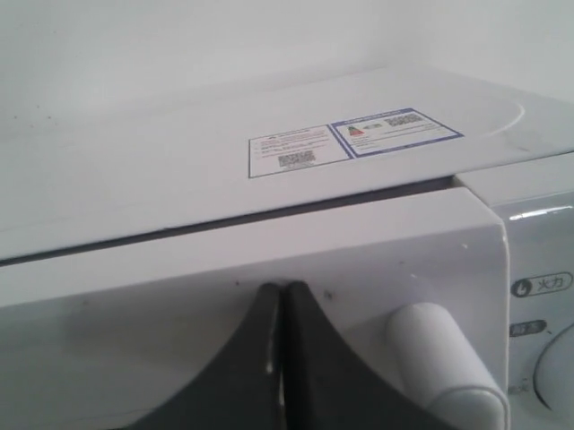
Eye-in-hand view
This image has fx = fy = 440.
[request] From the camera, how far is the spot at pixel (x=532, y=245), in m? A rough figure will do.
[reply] The spot at pixel (x=532, y=245) sits about 0.13 meters away.
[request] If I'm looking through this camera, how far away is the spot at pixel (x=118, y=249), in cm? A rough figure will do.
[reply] About 14 centimeters.
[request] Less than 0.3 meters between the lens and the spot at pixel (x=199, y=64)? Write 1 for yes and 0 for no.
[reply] 0
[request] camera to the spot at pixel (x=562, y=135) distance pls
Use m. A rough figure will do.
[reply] About 0.16 meters.
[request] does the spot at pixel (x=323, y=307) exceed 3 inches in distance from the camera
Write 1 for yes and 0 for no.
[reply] 1
